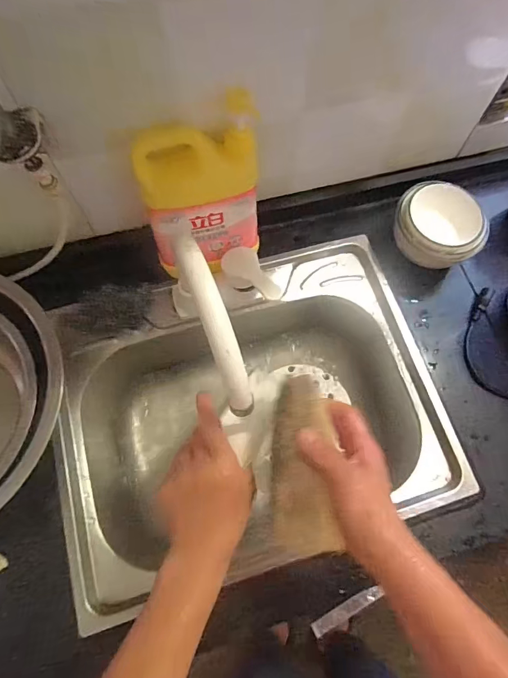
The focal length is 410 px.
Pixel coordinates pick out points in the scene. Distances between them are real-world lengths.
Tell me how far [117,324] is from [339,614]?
497 millimetres

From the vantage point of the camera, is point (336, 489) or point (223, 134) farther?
point (223, 134)

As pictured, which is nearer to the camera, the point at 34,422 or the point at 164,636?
the point at 164,636

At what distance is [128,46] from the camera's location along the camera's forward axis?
55.2cm

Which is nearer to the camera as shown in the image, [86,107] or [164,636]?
[164,636]

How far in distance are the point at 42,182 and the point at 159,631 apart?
17.72 inches

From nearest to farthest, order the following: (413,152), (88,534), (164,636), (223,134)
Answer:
1. (164,636)
2. (223,134)
3. (88,534)
4. (413,152)

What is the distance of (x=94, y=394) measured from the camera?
61.9 centimetres

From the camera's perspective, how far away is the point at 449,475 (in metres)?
0.553

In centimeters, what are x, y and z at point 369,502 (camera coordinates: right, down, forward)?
(9.5, 13.4, 33.4)

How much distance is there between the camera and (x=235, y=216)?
0.529 meters

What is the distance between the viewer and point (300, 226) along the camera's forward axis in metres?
0.680

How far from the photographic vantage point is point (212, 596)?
362mm

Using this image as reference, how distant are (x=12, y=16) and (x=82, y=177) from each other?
0.185 metres

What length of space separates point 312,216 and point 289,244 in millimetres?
64

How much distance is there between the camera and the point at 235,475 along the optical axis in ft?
1.281

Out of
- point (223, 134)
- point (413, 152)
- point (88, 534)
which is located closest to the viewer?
point (223, 134)

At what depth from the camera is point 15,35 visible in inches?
18.79

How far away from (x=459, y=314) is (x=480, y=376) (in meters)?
0.100

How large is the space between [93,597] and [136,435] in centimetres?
25.2

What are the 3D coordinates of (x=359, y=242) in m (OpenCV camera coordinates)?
(0.173, -0.157, 0.650)

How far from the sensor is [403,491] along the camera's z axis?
0.567 m

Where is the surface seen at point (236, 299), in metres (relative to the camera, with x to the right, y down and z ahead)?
(-0.024, -0.058, 0.582)
